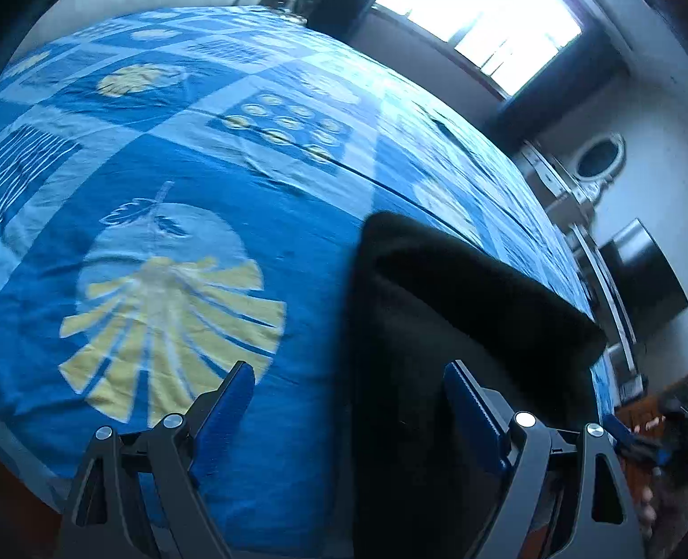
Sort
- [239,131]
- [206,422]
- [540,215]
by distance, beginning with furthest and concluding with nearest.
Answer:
[540,215]
[239,131]
[206,422]

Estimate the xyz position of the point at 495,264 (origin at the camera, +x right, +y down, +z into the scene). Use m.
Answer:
(0.109, -0.011, 0.175)

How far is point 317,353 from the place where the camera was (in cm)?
14.9

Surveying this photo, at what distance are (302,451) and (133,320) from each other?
10.5 cm

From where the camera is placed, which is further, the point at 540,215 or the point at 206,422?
the point at 540,215

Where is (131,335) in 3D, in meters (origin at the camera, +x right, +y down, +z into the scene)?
(-0.102, 0.026, 0.100)

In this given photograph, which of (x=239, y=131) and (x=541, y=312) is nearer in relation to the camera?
(x=541, y=312)

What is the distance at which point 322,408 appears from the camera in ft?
0.432

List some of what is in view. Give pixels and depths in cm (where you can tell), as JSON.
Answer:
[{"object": "mirrored dresser", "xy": [598, 155]}, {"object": "blue bedspread", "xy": [167, 282], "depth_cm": 12.5}, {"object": "black pants", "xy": [460, 349], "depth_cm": 14.4}, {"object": "bright window", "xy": [482, 25]}, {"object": "dark TV", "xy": [643, 277]}]

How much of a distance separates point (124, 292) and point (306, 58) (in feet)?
2.267

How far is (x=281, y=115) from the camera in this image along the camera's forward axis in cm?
28.4

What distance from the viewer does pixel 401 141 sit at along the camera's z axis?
0.421 metres

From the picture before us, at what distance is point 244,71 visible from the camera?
1.058 ft

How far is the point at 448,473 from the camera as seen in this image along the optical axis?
8.7cm

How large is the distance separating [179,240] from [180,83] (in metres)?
0.271

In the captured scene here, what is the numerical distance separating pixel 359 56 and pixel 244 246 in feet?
4.099

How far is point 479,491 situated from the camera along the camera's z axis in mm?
79

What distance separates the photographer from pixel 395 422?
10.5cm
